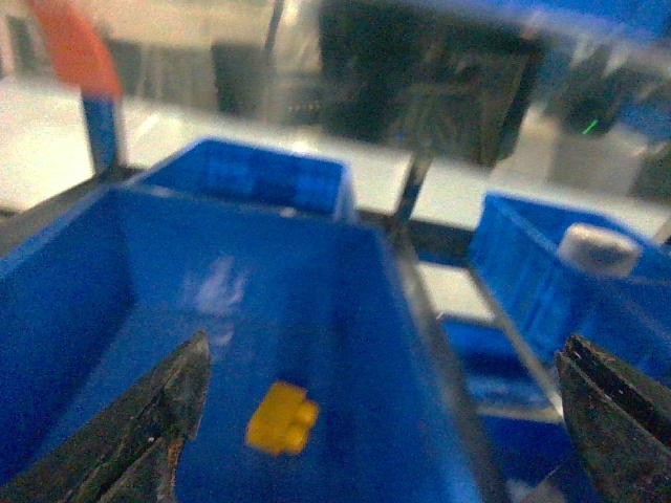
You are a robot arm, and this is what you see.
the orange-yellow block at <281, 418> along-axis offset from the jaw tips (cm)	21.6
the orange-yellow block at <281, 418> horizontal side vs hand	left
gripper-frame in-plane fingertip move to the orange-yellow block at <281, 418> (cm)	7.1 left, 29.0 down
